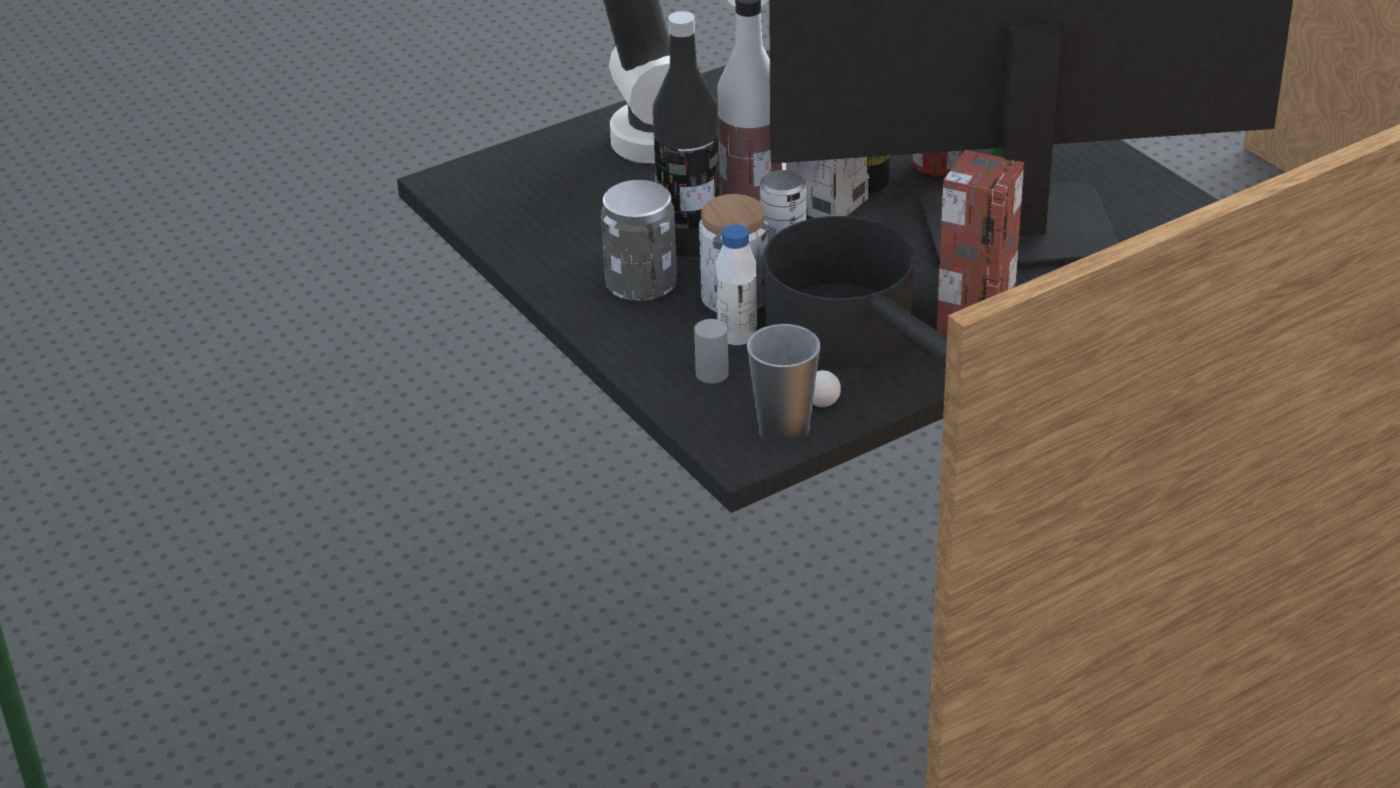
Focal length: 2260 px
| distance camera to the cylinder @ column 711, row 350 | 248 cm |
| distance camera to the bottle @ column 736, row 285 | 252 cm |
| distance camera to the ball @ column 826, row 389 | 245 cm |
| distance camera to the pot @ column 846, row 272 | 264 cm |
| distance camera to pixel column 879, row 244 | 260 cm |
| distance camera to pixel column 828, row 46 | 257 cm |
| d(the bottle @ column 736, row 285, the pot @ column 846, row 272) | 18 cm |
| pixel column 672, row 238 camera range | 261 cm |
